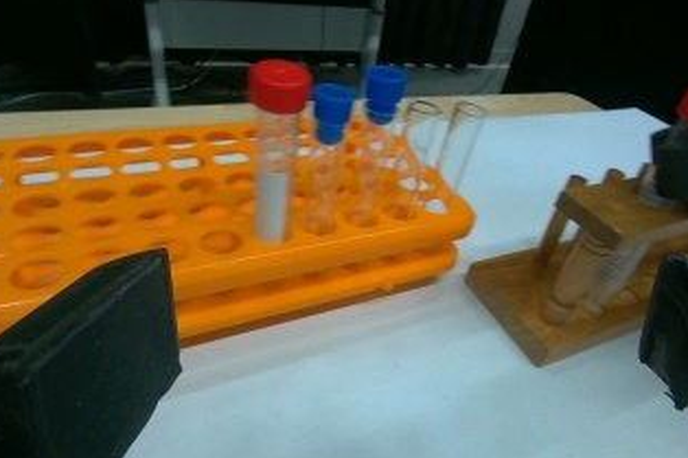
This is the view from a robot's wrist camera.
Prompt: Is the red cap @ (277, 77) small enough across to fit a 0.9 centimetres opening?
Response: no

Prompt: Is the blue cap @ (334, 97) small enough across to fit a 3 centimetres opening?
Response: yes

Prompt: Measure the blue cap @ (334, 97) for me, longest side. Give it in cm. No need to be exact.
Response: 2 centimetres

